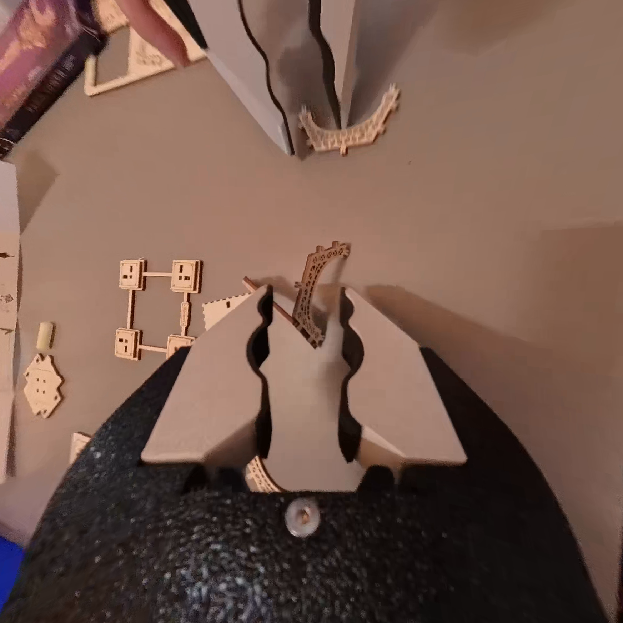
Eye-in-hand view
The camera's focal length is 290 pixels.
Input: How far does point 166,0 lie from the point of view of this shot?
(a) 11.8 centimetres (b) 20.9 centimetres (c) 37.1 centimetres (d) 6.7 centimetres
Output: a
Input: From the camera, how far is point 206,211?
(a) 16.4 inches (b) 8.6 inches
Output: b
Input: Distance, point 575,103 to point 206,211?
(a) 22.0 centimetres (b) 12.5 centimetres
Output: a
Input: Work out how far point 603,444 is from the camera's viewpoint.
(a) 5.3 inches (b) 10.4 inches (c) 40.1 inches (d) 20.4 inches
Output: a
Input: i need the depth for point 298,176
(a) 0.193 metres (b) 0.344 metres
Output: a
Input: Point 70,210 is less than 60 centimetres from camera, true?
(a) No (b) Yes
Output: b
